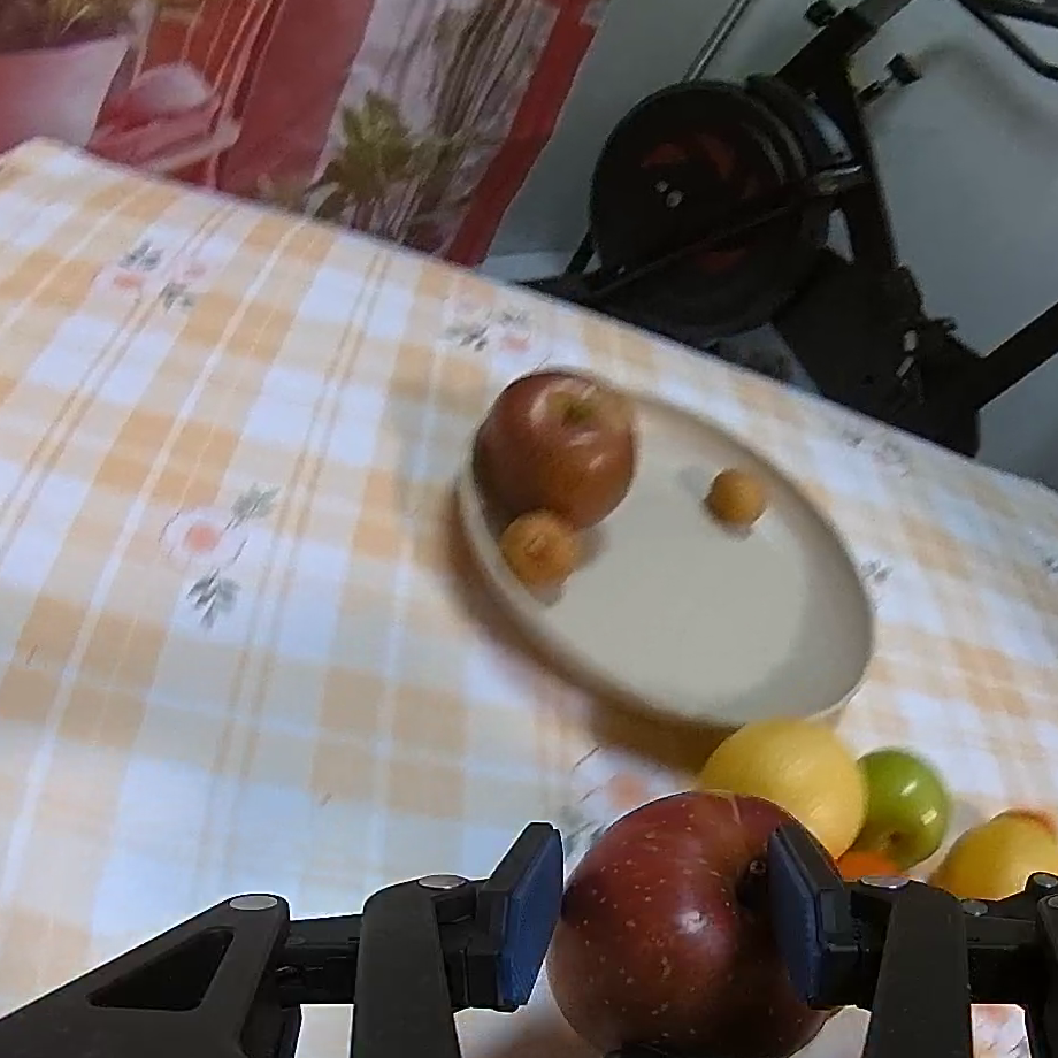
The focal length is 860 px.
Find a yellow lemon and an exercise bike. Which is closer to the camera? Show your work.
Yellow lemon: pixel (789, 764), depth ≈ 27.4 cm
Exercise bike: pixel (719, 188), depth ≈ 130.6 cm
Compare the depths: 27.4 < 130.6
Answer: yellow lemon
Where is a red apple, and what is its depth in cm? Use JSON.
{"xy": [661, 950], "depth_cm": 13.8}
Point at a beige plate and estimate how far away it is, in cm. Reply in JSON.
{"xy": [687, 618], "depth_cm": 36.6}
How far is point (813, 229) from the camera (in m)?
1.265
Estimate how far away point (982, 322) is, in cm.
141.5
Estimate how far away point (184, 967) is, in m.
0.081
